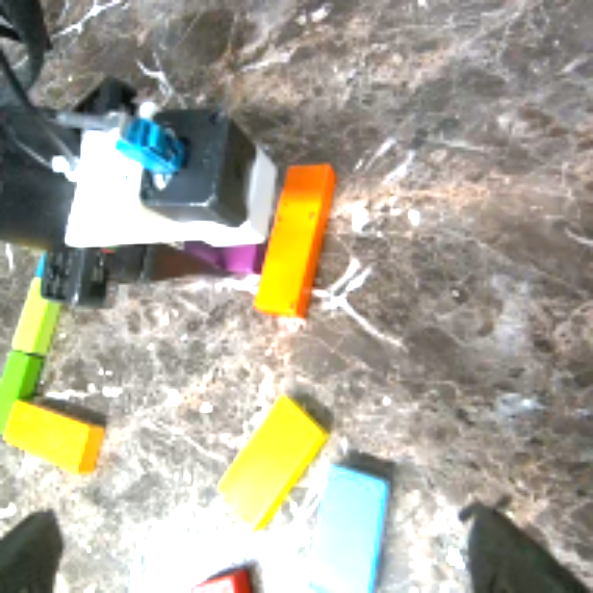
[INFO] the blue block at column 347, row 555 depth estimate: 186 mm.
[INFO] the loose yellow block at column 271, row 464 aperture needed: 32 mm.
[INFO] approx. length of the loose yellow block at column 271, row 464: 63 mm.
